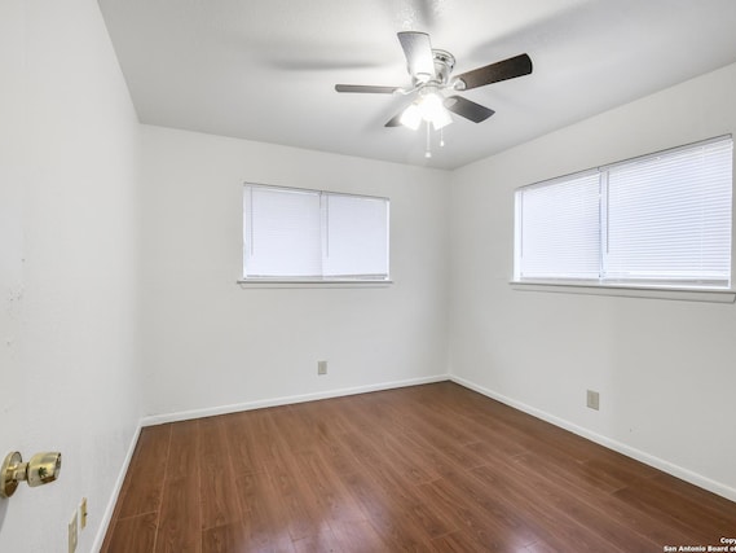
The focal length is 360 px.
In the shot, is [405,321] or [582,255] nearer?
[582,255]

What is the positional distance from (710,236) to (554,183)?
114 centimetres

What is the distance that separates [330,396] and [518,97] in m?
2.91

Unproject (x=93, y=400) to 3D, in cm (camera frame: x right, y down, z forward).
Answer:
(-116, 52, 150)

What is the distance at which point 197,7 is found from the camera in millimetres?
1575

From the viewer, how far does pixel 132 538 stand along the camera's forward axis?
5.42 feet

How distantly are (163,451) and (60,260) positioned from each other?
1.86 meters

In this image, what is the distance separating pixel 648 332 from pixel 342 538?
223 cm

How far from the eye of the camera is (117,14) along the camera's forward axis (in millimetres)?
1610

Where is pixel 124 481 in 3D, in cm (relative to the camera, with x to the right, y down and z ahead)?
(-143, 120, 209)

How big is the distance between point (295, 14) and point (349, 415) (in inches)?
110

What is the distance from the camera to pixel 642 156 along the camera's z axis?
2421 millimetres

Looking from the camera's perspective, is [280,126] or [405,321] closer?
[280,126]

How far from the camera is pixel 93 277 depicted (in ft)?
4.98

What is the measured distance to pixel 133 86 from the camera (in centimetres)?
223

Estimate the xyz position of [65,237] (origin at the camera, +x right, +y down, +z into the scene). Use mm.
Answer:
(-1007, -129, 1180)

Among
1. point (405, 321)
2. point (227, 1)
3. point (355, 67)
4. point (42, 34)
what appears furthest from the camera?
point (405, 321)

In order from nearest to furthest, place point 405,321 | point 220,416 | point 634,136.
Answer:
1. point 634,136
2. point 220,416
3. point 405,321

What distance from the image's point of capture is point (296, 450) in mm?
2493

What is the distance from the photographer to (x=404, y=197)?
3870 mm

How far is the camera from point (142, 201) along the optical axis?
110 inches

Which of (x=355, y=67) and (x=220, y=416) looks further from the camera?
(x=220, y=416)

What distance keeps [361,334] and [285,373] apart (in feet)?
2.74
